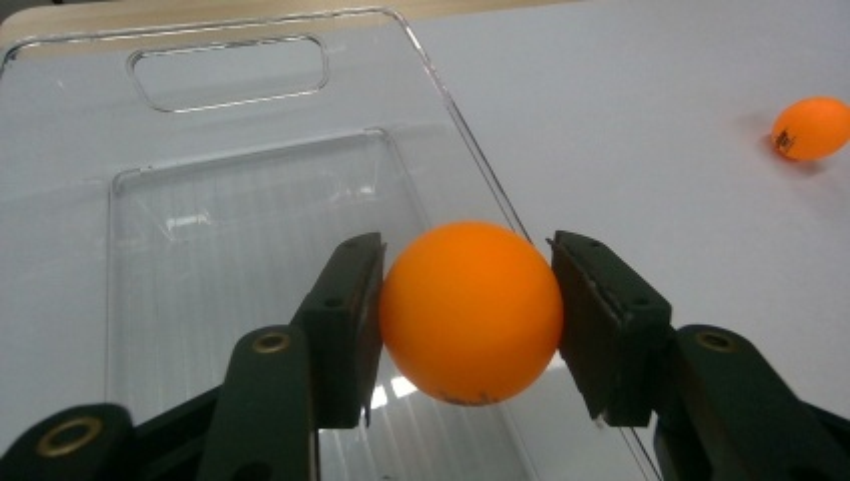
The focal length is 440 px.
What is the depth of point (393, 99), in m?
0.286
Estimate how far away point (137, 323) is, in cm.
19.3
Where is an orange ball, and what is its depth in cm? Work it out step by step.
Location: (810, 135)
Edges: (810, 99), (810, 159)
Size in pixels = 159 - 99 = 60 px
Real size ≈ 3.8 cm
Distance = focal length × real size / size in pixels = 440 × 3.8 / 60 = 27.9 cm
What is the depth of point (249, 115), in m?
0.265
